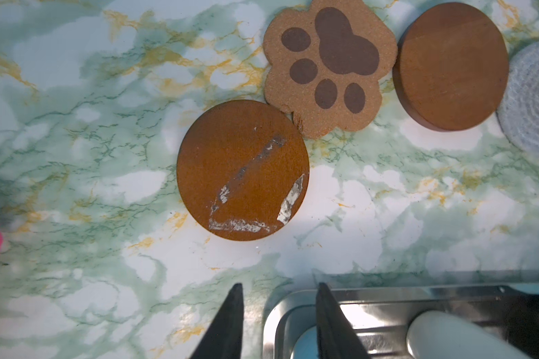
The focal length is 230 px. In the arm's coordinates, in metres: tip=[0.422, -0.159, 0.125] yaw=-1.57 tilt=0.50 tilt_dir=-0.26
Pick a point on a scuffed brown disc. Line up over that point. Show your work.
Scuffed brown disc: pixel (243, 170)
Going straight down, the gripper lands at: (258, 230)
Gap right in the image ≈ -0.013 m
Gap up in the image ≈ 0.049 m
Image right, in the arm's axes = (cos(yaw), sin(yaw)) = (cos(-1.57), sin(-1.57)) = (0.001, -1.000)
Image up, in the arm's axes = (-sin(yaw), cos(yaw)) = (1.000, 0.001)
Move = gap right × image right + gap up × image up = -0.013 × (0.001, -1.000) + 0.049 × (1.000, 0.001) = (0.049, 0.013) m
New position = tip + move = (0.422, -0.159) + (0.049, 0.013) = (0.471, -0.146) m
Distance to move = √(0.049² + 0.013²) = 0.051 m
Lined up before the move (within 0.02 m)? 0.051 ≥ 0.02, so no
